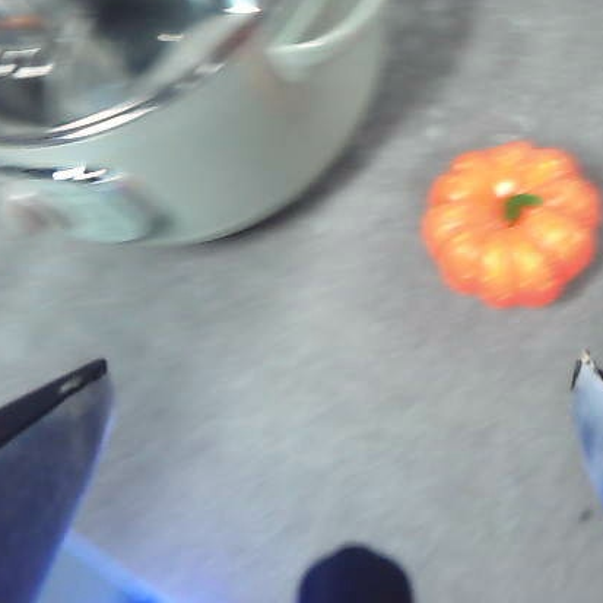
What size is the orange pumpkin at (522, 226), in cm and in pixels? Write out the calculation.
Physical size ~ 8.0 cm
Edges: (428, 203), (594, 245)
Apparent size = sqrt((594 - 428)**2 + (245 - 203)**2) = 171 px
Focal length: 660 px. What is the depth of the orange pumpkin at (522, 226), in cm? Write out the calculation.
Depth = focal length * physical size / apparent size = 660 * 8.0 / 171 = 30.9 cm
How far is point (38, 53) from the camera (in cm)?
42.4
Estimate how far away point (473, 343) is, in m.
0.34
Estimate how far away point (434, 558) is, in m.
0.08
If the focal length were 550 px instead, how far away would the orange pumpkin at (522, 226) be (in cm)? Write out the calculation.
Depth = focal length * physical size / apparent size = 550 * 8.0 / 171 = 25.7 cm
